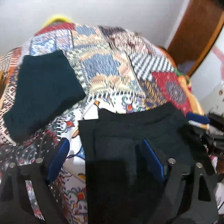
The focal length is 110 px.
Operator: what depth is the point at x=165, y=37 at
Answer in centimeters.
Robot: Around 162.5cm.
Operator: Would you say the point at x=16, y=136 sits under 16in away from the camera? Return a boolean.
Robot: True
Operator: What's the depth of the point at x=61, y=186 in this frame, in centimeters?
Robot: Around 13.0cm.
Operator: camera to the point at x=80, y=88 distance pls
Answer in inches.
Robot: Around 9.0in.
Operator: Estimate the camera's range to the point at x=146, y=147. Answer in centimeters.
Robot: Around 9.6cm.
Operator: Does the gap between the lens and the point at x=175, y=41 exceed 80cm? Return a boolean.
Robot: True
